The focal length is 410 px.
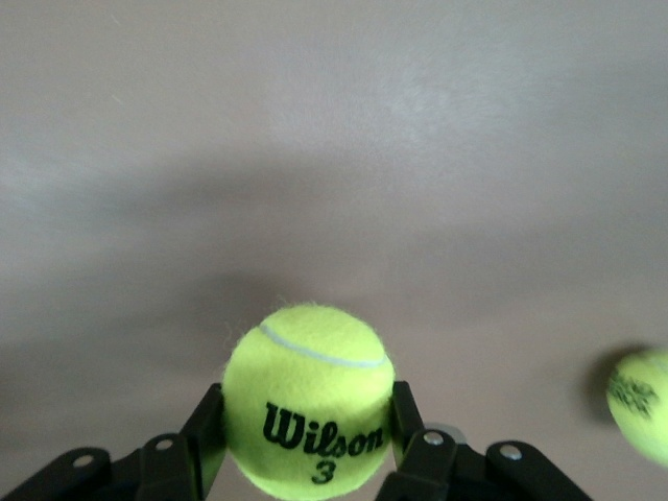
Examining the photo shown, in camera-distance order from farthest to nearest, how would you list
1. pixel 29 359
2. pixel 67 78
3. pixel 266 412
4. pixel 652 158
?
pixel 29 359
pixel 652 158
pixel 67 78
pixel 266 412

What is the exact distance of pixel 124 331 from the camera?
0.274 m

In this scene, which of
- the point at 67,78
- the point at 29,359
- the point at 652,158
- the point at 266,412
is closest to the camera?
the point at 266,412

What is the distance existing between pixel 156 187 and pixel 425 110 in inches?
6.80

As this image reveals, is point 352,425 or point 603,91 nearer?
point 352,425

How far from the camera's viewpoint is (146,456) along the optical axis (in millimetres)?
107

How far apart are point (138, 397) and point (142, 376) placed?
0.017 meters

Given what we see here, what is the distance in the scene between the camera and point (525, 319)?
0.281 m

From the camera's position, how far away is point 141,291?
0.268 m

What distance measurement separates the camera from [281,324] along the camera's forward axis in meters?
0.144

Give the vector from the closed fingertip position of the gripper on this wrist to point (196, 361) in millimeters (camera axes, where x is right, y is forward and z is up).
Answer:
(-87, 118, -17)

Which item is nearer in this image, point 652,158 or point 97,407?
point 652,158

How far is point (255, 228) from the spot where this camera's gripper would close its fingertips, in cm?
12.8

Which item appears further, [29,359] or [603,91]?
[29,359]

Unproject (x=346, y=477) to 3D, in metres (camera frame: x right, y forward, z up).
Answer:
(0.003, 0.129, -0.073)

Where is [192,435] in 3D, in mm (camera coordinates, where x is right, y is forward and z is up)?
(-43, 119, -54)

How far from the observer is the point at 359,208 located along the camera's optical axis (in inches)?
10.15

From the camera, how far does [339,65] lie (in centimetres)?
23.7

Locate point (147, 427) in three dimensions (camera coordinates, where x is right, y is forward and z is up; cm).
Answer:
(-13.8, 29.4, -12.9)

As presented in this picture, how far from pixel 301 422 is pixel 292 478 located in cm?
2.0

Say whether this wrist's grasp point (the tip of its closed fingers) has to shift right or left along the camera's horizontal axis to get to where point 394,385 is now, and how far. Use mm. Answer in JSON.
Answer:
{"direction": "right", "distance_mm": 32}

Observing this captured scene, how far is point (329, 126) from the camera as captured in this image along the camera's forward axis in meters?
0.245

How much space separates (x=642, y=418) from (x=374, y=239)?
199 millimetres

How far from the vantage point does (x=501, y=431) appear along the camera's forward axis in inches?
11.93

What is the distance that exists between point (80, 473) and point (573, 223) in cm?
28.5

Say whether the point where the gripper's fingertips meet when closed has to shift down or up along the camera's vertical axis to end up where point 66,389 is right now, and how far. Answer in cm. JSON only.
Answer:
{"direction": "down", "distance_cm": 3.8}

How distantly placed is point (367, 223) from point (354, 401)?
14.9 cm
